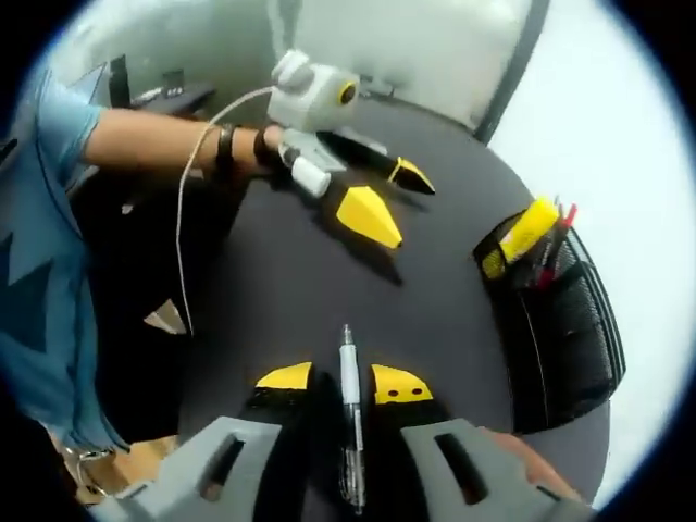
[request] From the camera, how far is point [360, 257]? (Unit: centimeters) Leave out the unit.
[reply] 20.8
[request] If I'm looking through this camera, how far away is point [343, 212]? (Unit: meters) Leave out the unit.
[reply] 0.164
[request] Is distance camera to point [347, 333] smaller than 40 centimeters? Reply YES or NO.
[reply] YES
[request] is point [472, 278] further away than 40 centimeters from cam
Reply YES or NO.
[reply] NO
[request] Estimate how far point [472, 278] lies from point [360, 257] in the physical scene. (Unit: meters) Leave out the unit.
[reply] 0.131
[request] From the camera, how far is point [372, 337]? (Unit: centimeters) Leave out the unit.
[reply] 16.4
